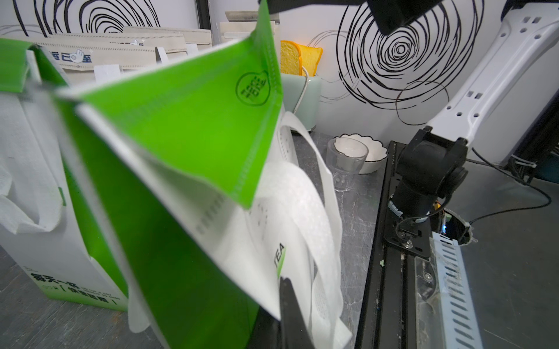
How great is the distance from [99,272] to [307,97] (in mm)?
563

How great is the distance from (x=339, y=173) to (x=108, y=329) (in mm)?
429

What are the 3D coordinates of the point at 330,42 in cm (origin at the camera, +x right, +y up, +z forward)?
(15.8, 37.8, 58.8)

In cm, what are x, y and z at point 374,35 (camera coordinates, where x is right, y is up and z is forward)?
(26.3, 35.9, 53.0)

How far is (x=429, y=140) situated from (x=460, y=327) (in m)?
0.24

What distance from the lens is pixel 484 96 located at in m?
0.28

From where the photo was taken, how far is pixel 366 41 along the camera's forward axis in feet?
1.79

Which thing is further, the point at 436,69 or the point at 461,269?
the point at 436,69

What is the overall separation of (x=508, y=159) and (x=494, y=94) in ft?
1.28

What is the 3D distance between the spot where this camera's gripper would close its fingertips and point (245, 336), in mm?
29

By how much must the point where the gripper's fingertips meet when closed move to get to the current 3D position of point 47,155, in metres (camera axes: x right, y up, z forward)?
(-0.163, 0.065, 0.042)

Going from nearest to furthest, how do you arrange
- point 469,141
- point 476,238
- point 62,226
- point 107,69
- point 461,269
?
1. point 62,226
2. point 107,69
3. point 469,141
4. point 461,269
5. point 476,238

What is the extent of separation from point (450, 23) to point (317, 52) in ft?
1.04

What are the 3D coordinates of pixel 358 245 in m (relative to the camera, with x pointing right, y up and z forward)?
(0.140, -0.111, 0.337)

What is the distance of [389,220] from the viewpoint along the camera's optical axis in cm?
36.5

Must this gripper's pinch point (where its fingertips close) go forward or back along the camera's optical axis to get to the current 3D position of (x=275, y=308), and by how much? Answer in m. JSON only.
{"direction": "back", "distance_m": 0.025}

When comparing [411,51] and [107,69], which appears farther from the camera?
[411,51]

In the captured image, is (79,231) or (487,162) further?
(487,162)

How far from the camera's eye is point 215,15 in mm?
718

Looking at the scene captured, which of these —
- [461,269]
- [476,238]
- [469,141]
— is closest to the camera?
[469,141]

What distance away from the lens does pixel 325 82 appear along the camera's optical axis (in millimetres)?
644

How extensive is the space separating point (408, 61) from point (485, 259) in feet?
1.52

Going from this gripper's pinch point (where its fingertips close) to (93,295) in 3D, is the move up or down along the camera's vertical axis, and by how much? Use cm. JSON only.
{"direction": "down", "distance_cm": 8.1}

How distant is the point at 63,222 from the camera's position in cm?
15.5

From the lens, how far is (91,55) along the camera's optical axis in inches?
9.75

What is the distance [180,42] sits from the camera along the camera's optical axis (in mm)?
387

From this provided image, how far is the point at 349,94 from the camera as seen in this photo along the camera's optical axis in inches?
24.67
